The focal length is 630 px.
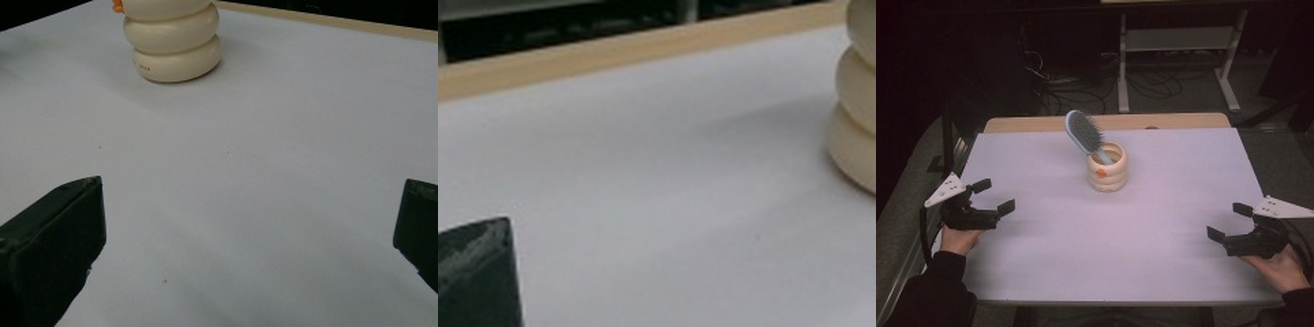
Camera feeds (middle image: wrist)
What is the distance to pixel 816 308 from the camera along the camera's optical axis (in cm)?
25.2

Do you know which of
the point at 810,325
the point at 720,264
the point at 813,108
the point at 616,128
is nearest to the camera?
the point at 810,325

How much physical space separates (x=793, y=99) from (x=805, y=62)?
6.7 cm

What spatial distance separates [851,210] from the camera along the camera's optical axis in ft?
1.020

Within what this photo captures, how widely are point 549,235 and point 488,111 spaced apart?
124 mm

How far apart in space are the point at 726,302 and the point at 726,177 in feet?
0.303

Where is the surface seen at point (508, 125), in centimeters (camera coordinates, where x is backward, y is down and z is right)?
(-37.3, -2.0, -8.0)

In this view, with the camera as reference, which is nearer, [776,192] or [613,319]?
[613,319]

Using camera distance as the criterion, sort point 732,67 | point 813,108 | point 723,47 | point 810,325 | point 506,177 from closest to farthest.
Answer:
point 810,325 → point 506,177 → point 813,108 → point 732,67 → point 723,47

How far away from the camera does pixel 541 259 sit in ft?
0.915

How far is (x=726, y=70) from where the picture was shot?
1.472 ft

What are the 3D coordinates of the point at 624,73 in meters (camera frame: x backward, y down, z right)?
(-0.438, -0.060, -0.019)

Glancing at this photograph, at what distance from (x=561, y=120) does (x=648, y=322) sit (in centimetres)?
16.8

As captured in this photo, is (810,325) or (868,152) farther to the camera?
(868,152)

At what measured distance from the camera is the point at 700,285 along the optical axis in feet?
0.868

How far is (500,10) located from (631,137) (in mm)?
1452

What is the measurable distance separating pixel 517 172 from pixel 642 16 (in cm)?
201.5

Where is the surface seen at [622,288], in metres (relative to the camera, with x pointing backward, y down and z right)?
(-0.264, 0.052, -0.013)

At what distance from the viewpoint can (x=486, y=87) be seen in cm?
41.1

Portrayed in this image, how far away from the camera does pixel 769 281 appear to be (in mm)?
266

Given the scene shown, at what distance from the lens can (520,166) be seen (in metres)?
0.340

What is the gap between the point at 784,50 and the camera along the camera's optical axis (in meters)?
0.485

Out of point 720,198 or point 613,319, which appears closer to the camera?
point 613,319
